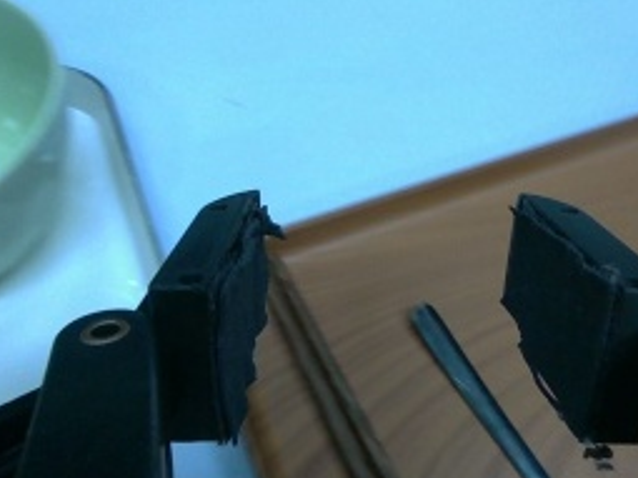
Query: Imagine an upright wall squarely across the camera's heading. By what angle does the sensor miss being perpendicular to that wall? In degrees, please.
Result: about 33 deg
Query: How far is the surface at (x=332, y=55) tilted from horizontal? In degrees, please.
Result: about 0 deg
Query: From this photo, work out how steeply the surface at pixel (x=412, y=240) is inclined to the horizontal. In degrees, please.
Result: about 0 deg
